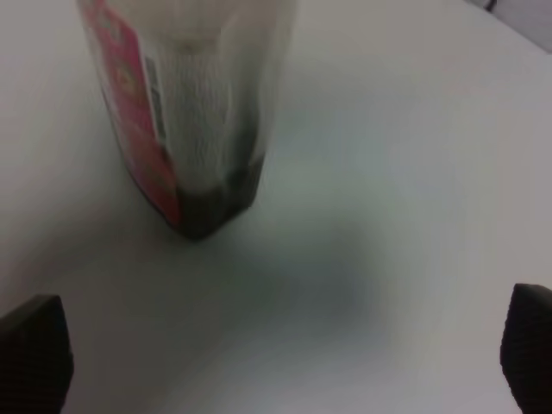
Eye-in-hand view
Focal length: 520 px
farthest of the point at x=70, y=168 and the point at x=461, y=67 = The point at x=461, y=67.
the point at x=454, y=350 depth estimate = 175 millimeters.
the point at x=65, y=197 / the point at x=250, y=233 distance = 65 millimeters.
